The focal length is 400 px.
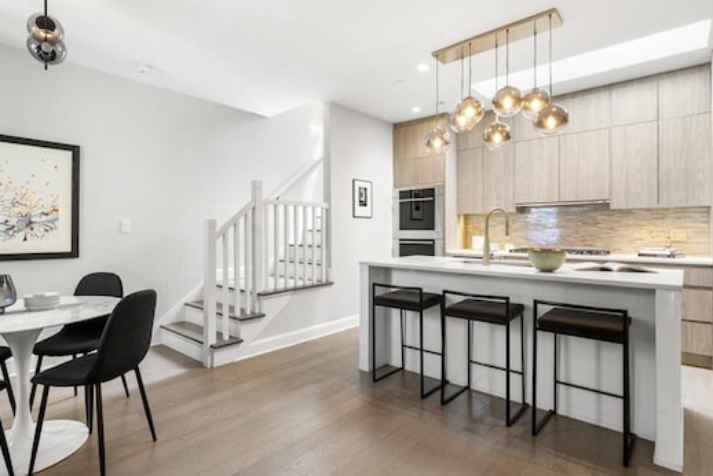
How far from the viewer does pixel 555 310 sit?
2509 mm

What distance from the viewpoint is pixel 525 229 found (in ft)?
17.1

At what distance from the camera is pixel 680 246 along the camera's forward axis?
14.0 ft

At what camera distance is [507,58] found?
3.62m

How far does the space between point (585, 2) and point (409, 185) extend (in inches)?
122

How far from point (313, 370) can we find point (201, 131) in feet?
9.68

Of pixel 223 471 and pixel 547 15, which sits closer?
pixel 223 471

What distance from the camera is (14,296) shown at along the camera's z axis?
2.06 m

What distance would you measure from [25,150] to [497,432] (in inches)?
163

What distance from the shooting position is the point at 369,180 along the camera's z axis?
5.35 metres

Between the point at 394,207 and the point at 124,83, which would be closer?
the point at 124,83

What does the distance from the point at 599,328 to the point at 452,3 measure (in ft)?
7.27

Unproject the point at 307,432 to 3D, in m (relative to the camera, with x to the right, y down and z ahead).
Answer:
(-0.30, 1.17, 2.40)

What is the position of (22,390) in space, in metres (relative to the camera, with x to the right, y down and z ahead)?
(-1.85, 0.84, 2.11)

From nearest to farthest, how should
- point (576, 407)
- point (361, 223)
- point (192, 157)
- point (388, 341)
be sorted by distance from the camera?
point (576, 407) < point (388, 341) < point (192, 157) < point (361, 223)

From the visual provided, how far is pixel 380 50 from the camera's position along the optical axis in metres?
3.40

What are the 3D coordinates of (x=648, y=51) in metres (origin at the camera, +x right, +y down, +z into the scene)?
(2.61, -1.67, 3.73)

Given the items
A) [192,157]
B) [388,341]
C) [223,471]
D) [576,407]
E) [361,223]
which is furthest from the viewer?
[361,223]

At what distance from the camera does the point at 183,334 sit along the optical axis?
381 cm

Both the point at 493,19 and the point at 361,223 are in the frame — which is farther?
the point at 361,223

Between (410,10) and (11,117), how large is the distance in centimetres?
330

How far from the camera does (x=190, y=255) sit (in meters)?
4.41

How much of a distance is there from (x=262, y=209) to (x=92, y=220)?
1578 millimetres
